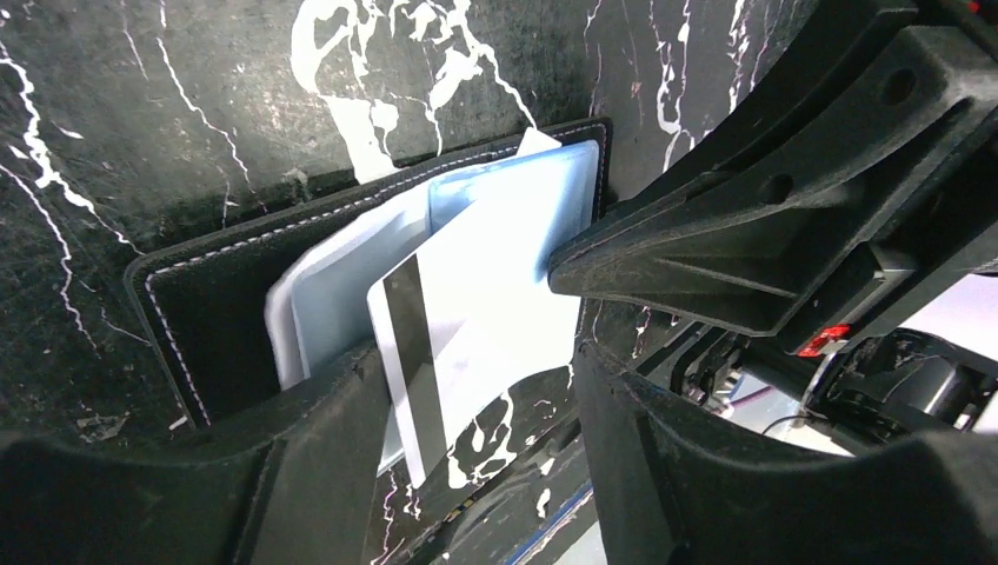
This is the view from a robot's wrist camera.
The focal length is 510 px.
Q: how far forward along the approach axis is the white credit card @ (x=472, y=320) relative to the finger tips
A: 16 mm
Q: Is the card holder @ (x=199, y=283) on the gripper's right or left side?
A: left
Q: How far left or right of the fingertips is the white credit card @ (x=472, y=320)?
A: 3 mm left
